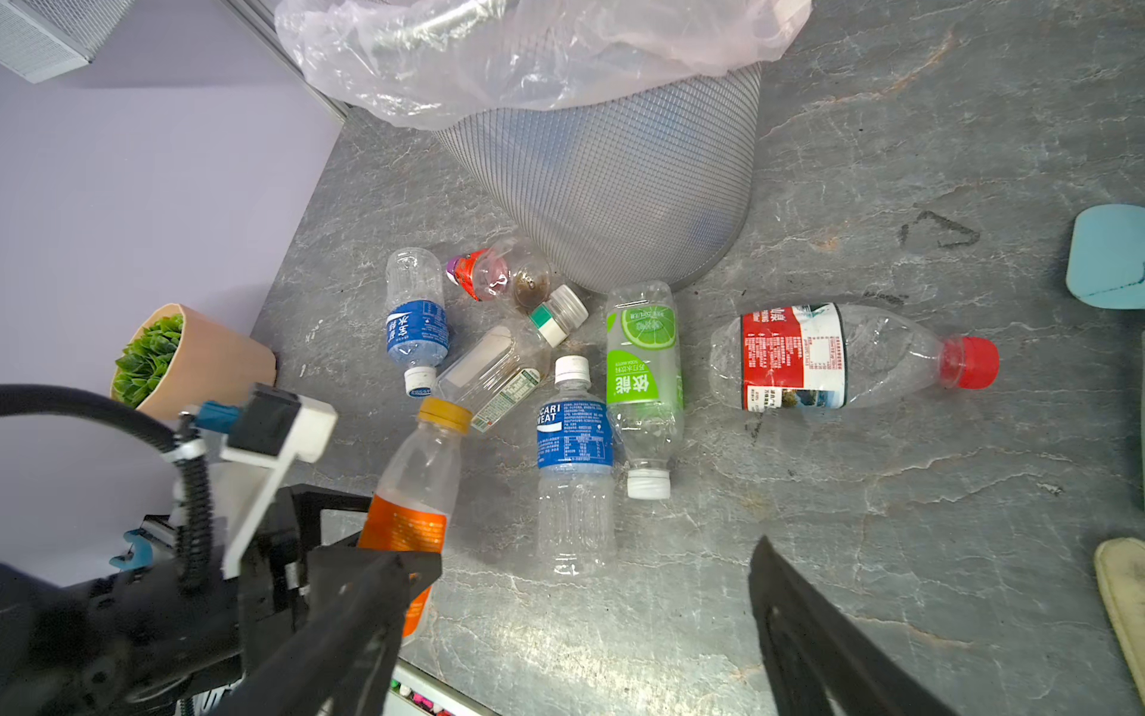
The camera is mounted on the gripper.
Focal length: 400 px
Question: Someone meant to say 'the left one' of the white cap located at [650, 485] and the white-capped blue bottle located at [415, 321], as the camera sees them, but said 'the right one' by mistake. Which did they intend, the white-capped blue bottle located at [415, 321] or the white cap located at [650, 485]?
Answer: The white-capped blue bottle

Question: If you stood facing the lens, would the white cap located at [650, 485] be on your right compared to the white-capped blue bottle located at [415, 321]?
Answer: No

